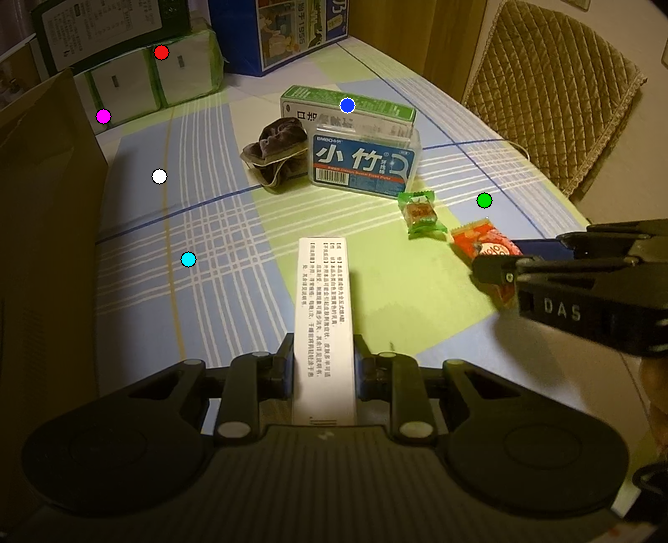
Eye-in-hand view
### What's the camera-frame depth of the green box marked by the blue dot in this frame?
232 mm

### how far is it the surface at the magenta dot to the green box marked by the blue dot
335 mm

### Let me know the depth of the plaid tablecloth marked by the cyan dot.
212 mm

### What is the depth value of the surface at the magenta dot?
306 mm

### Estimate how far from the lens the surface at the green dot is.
256 mm

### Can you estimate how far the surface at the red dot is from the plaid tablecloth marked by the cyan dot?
287 mm

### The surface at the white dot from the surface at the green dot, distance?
310 mm

